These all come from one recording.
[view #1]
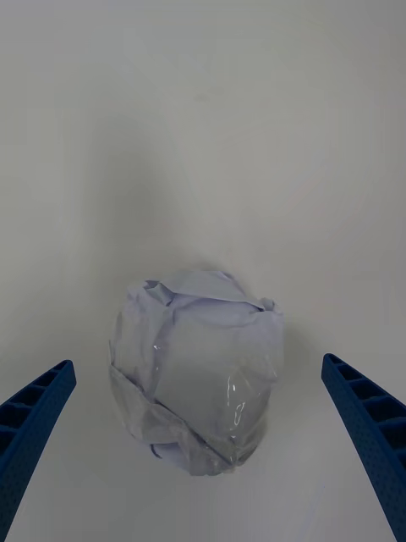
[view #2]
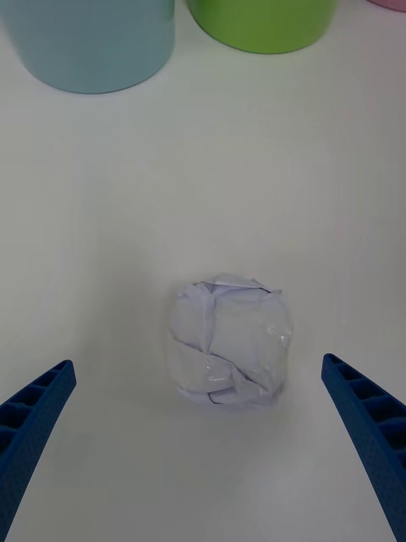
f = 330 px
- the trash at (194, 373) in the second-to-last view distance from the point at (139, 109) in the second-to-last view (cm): 15.0
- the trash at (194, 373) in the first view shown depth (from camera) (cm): 11.4
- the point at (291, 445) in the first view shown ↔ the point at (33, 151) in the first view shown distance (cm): 20.1
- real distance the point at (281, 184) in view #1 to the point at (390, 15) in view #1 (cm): 13.9
